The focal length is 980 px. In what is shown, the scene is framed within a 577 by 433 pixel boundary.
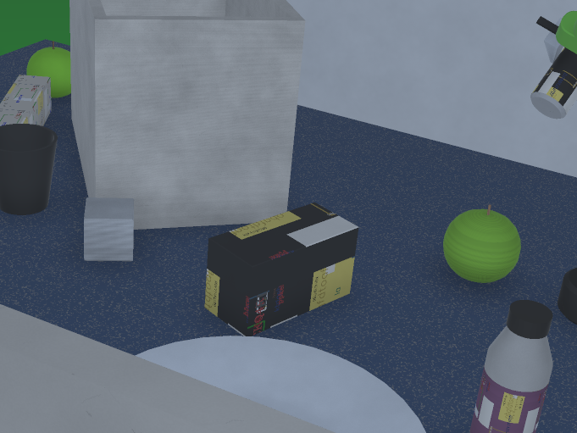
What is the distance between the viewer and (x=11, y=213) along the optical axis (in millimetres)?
1009

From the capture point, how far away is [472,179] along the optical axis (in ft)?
3.894

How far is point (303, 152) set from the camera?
3.985ft

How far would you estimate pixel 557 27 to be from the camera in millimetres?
1249

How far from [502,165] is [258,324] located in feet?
1.656

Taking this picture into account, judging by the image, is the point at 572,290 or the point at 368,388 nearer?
the point at 368,388

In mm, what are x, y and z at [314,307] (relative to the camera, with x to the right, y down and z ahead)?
(24, 83, 899)

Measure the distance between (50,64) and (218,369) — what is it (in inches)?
24.41

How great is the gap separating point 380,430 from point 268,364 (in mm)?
112

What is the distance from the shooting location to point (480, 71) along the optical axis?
1.482 metres

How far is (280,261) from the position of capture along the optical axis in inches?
32.98

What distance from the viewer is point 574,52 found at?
1.235 meters

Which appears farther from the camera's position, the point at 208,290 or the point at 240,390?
the point at 208,290

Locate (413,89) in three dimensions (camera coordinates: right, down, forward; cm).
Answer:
(19.6, -20.0, 154.3)

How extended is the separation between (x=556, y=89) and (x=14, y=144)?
0.686 meters

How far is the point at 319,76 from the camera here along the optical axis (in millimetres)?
1607

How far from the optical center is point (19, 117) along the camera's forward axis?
111.6 centimetres

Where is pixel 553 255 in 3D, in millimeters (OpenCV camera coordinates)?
(280, 41, 1033)

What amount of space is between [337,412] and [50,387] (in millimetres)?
451

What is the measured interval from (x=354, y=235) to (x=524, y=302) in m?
0.233
